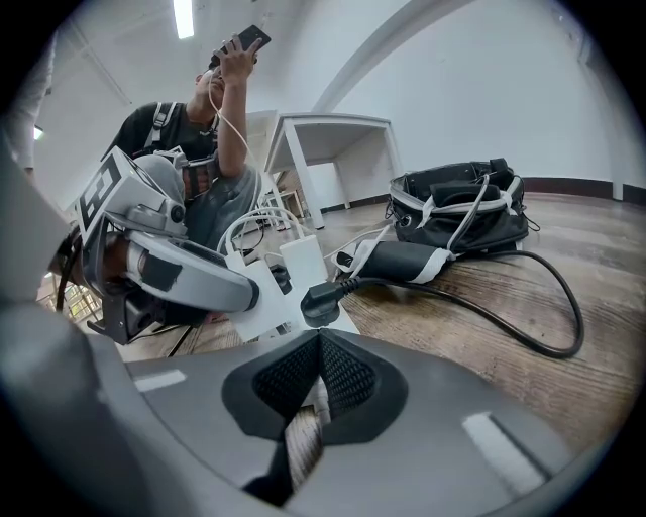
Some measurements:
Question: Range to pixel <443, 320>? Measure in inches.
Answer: Depth: 4.6 inches.

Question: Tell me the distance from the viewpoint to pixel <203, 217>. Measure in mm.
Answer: It's roughly 427 millimetres from the lens.

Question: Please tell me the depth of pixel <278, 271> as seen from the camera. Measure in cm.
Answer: Roughly 24.1 centimetres.

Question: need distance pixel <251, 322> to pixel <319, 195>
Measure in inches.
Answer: About 117.5 inches.

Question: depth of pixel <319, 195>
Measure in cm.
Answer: 282.8 centimetres from the camera.

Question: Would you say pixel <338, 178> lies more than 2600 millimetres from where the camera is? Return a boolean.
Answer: false

